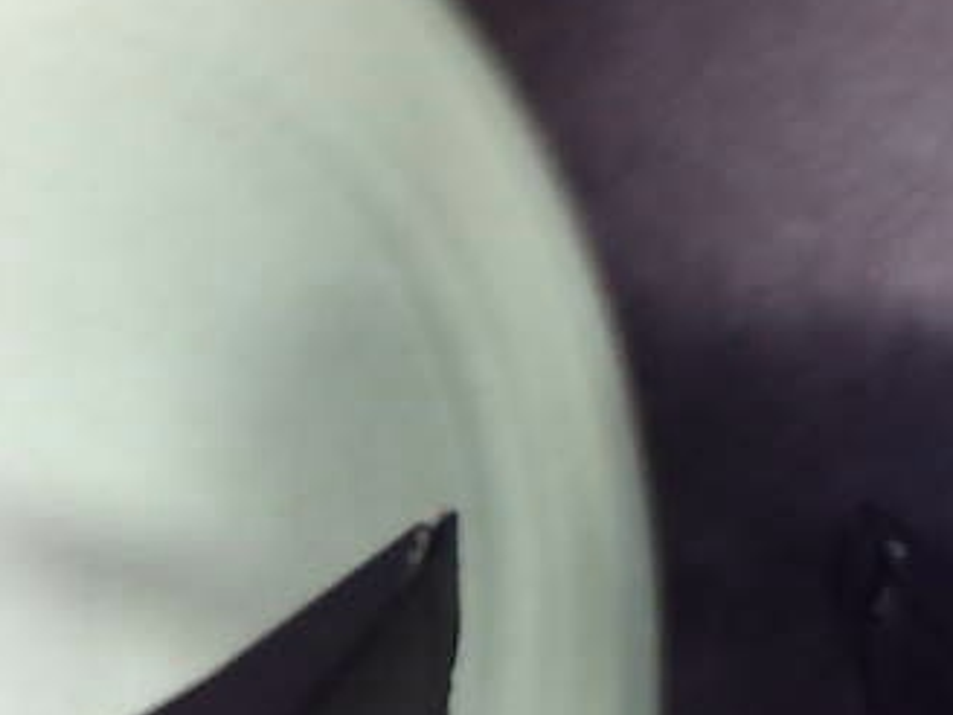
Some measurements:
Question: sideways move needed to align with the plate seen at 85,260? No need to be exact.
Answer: left by 7 cm

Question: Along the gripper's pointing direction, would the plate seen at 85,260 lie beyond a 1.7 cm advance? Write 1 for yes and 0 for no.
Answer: 1

